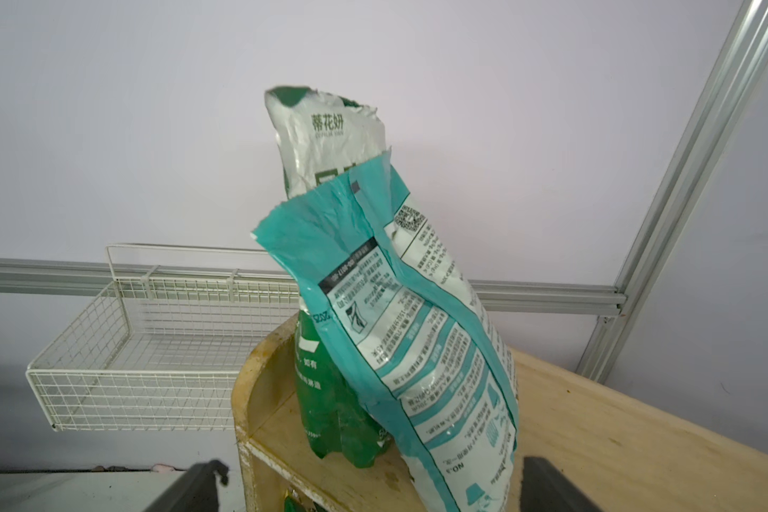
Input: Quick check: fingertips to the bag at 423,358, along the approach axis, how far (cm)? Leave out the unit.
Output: 6.8
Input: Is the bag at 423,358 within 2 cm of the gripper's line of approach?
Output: nope
